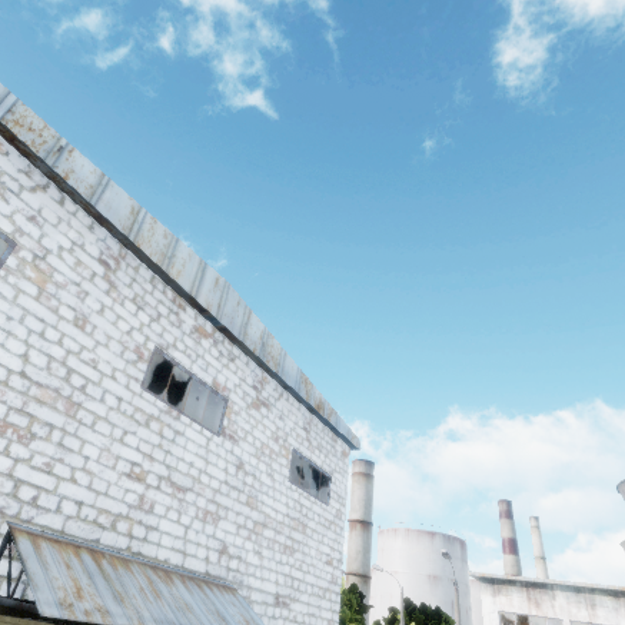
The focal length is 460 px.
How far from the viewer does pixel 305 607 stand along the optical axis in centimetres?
1359

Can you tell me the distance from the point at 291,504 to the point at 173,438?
17.7 ft

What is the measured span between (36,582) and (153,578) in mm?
2915

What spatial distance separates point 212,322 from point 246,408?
267cm

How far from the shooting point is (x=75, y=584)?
6.48 metres

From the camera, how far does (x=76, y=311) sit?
8.40 meters

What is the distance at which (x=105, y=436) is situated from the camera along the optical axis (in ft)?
27.9

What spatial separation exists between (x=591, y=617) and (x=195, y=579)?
3090 centimetres

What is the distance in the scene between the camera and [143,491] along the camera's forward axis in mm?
9088

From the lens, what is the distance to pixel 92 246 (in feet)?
29.4

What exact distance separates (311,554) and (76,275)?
36.3 ft

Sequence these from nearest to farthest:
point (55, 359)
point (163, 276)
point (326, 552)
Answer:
point (55, 359) < point (163, 276) < point (326, 552)

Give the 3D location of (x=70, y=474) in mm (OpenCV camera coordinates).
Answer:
(-4268, 2841, 7738)

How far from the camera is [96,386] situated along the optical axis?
8510 millimetres

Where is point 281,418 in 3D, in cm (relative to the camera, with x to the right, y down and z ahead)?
(-105, 330, 1425)

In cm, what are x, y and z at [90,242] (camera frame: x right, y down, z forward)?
(-455, -142, 896)

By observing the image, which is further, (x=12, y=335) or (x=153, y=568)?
(x=153, y=568)

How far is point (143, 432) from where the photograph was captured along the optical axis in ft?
30.6

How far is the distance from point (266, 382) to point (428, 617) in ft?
178

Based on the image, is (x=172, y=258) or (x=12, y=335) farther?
(x=172, y=258)

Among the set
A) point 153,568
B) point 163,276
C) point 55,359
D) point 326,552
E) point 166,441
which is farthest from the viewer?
point 326,552

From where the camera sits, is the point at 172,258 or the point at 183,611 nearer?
the point at 183,611

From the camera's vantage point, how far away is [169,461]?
32.3 ft
